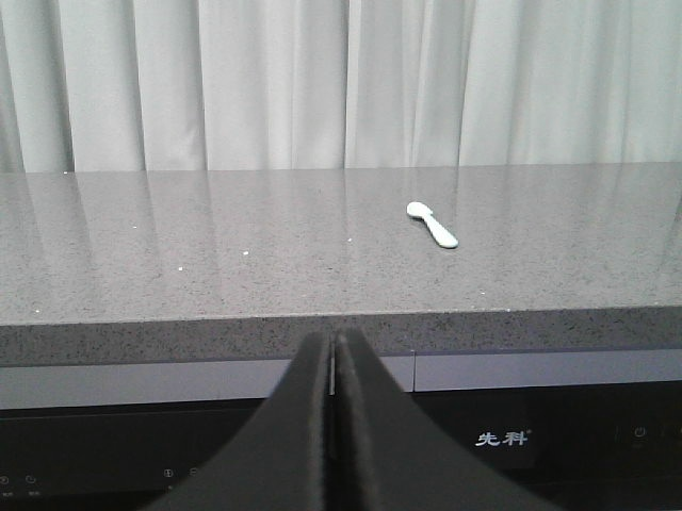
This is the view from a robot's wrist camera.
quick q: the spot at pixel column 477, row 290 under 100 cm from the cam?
yes

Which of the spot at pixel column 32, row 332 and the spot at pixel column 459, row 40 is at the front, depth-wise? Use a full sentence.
Between the spot at pixel column 32, row 332 and the spot at pixel column 459, row 40, the lens is nearest to the spot at pixel column 32, row 332.

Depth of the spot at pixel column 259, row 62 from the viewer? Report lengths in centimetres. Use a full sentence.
From where the picture was taken, the spot at pixel column 259, row 62 is about 101.0 cm away.

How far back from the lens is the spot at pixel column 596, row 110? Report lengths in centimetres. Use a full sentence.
The spot at pixel column 596, row 110 appears at a camera distance of 105.8 cm.

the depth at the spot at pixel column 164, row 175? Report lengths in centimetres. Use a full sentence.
The scene depth at the spot at pixel column 164, row 175 is 100.9 cm.

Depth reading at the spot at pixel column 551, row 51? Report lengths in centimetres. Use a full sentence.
The spot at pixel column 551, row 51 sits 103.0 cm from the camera.

